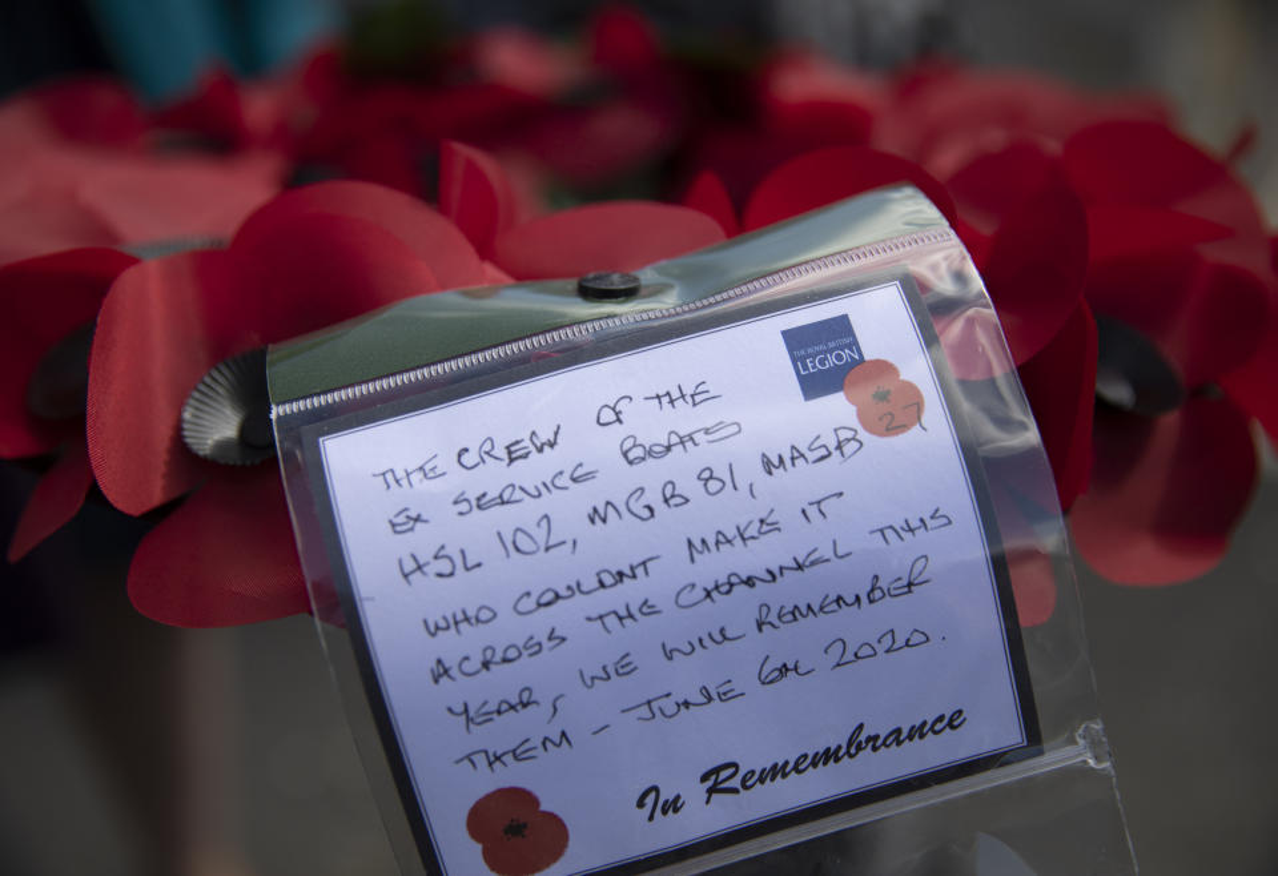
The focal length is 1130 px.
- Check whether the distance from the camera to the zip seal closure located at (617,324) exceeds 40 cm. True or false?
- False
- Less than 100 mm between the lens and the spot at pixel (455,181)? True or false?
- False
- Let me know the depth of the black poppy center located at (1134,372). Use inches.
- Around 8.1 in
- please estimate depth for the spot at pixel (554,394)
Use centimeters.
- Around 17.2 cm
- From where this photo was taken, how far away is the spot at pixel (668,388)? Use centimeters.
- Around 17.3 cm
